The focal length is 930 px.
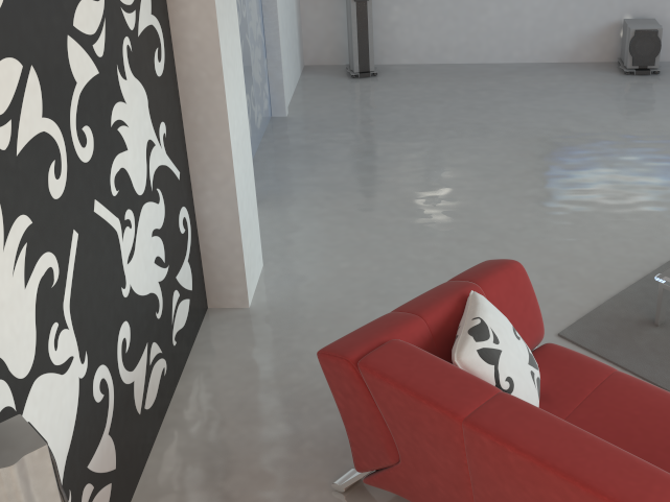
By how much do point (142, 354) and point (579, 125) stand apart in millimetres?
3852

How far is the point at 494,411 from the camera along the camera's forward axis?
8.56 ft

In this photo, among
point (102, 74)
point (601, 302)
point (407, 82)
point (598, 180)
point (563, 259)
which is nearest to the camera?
point (102, 74)

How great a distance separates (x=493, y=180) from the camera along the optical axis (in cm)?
561

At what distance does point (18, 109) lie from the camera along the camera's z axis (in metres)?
2.50

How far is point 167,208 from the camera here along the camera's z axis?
152 inches

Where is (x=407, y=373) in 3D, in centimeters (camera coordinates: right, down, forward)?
(22, 36, 278)

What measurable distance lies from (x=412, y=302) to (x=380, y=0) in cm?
473

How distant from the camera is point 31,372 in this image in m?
2.61

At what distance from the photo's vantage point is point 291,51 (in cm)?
702

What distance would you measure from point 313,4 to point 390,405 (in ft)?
17.3

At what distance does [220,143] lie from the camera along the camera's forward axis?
4.10 meters

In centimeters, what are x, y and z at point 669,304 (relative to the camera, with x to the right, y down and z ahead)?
(158, 25, 429)

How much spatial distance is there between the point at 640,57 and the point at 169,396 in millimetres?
4881

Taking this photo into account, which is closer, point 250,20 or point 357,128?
point 250,20

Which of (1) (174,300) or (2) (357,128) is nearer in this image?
(1) (174,300)

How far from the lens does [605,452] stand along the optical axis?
95.9 inches

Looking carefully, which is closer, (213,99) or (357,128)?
(213,99)

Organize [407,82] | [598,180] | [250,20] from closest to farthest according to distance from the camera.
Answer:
[598,180] < [250,20] < [407,82]

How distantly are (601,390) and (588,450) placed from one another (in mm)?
779

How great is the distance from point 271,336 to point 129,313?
102 centimetres

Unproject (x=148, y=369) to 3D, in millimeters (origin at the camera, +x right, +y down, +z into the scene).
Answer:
(-705, 451, 3637)

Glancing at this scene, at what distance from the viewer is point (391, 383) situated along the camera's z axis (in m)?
2.76
